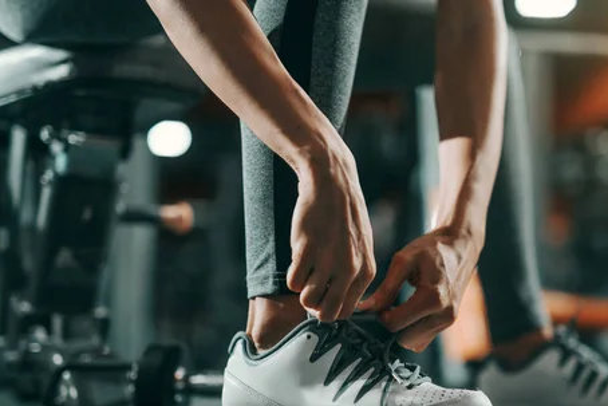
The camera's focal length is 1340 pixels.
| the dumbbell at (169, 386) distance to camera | 165 centimetres. |
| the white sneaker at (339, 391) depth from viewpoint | 136 centimetres. |
